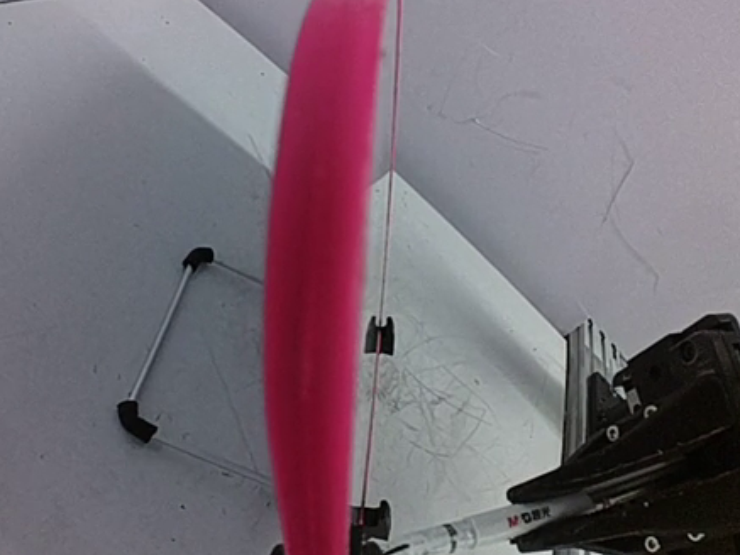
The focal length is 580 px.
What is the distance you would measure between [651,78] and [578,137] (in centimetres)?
11.8

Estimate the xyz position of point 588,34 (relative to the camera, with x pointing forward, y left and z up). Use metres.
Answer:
(0.602, -0.259, 0.281)

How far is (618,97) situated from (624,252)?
202 mm

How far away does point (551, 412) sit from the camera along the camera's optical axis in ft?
1.96

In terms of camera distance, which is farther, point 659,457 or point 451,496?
point 451,496

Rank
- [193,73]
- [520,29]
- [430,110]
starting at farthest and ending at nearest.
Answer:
1. [430,110]
2. [520,29]
3. [193,73]

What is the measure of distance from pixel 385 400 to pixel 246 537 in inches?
6.77

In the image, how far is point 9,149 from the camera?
33.6 centimetres

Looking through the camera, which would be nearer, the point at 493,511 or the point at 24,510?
the point at 493,511

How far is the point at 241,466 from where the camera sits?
0.32 m

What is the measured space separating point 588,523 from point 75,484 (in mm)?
230

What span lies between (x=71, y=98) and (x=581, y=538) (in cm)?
45.5

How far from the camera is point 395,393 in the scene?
449 mm

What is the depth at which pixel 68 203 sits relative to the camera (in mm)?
346

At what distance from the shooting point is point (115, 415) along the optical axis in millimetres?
284

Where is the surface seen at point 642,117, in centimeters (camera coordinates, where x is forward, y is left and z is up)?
(62.3, -32.9, 18.9)

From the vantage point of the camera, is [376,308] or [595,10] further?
[595,10]

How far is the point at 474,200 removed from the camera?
0.73 meters

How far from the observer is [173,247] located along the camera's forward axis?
38.8 cm

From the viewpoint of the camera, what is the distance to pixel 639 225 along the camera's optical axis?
0.68 metres

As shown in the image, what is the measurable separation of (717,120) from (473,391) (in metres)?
0.44

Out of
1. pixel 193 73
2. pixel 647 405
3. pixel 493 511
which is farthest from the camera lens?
pixel 193 73

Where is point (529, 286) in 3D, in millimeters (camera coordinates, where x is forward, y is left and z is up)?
(765, -216, -13)
